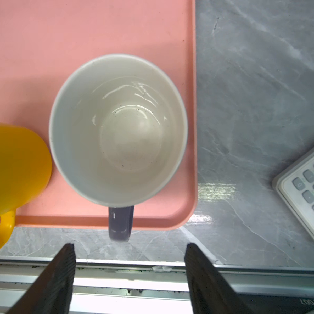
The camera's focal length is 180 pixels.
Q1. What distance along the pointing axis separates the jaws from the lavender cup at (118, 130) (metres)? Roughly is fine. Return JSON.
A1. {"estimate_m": 0.12}

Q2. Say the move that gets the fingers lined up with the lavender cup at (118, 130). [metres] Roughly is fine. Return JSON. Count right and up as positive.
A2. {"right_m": -0.01, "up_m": 0.02}

